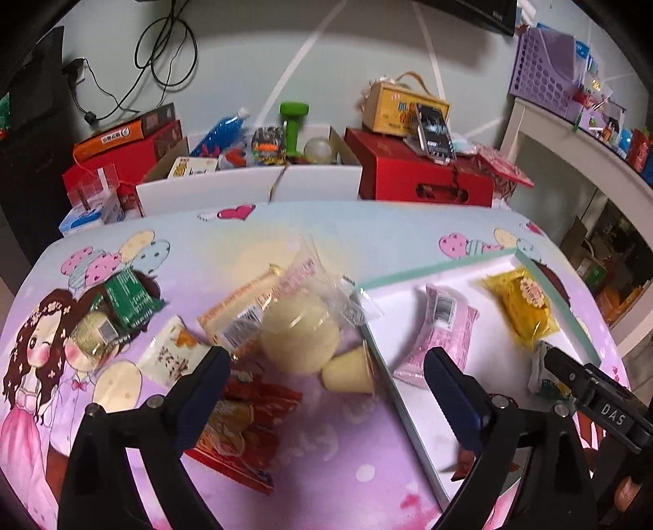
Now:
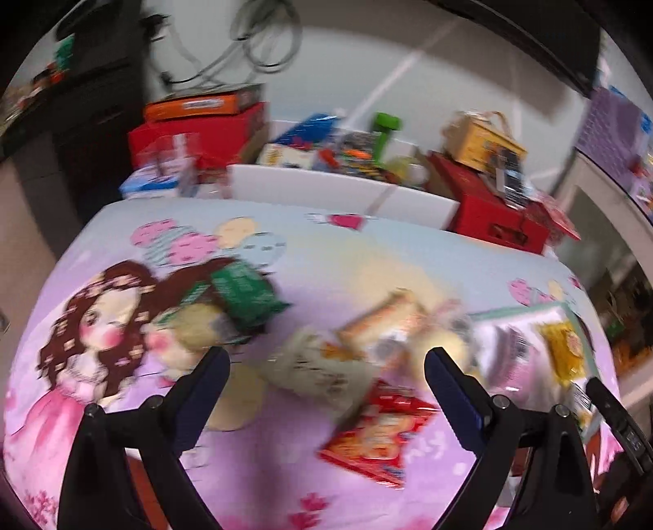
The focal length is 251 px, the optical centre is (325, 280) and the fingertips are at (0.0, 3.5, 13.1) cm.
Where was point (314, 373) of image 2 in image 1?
[168, 361]
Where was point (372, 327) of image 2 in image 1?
[225, 309]
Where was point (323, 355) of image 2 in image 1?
[176, 344]
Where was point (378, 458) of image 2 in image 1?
[230, 454]
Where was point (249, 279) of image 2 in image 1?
[131, 283]
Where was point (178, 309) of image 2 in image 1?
[80, 321]
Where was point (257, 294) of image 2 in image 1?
[135, 296]
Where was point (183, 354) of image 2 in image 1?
[85, 358]
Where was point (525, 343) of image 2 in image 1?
[450, 301]
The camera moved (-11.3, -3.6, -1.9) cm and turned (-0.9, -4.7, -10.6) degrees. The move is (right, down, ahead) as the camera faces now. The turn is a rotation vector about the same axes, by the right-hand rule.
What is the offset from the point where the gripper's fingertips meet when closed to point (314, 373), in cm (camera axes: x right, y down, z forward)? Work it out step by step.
Match in image 1: (168, 361)
Lens distortion: too large to triangulate
Depth ≈ 19.6 cm
Right of the camera ≈ -0.9 cm
Down from the camera ≈ 7.6 cm
From the fingertips = (right, down, depth) − fingertips = (-0.9, 7.6, 19.6) − (0.0, 3.5, 13.1) = (-0.9, 4.1, 6.5) cm
Between the fingers? no
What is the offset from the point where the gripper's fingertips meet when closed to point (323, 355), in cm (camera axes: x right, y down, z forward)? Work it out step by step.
Match in image 1: (176, 344)
Lens distortion: too large to triangulate
Depth ≈ 20.6 cm
Right of the camera = (x − centre x) × depth ÷ focal length = (323 − 325) × 20.6 ÷ 251 = -0.2 cm
Down from the camera = (y − centre y) × depth ÷ focal length = (355 − 280) × 20.6 ÷ 251 = 6.2 cm
From the fingertips = (right, down, depth) − fingertips = (-0.2, 6.2, 20.6) − (0.0, 3.5, 13.1) = (-0.2, 2.7, 7.5) cm
Between the fingers? no
